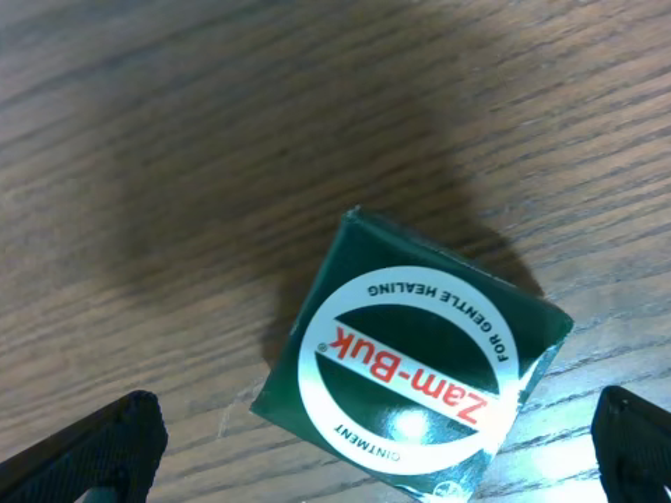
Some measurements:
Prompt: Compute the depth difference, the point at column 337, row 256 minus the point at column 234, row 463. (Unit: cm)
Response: -4.0

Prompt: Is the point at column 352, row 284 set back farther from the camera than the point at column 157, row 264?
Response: nope

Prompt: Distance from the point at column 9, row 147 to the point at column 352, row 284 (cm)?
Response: 12.4

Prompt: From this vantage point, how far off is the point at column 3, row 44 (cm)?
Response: 15.0

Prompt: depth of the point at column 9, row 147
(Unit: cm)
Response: 15.4

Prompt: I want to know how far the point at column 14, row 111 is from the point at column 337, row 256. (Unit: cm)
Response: 11.9

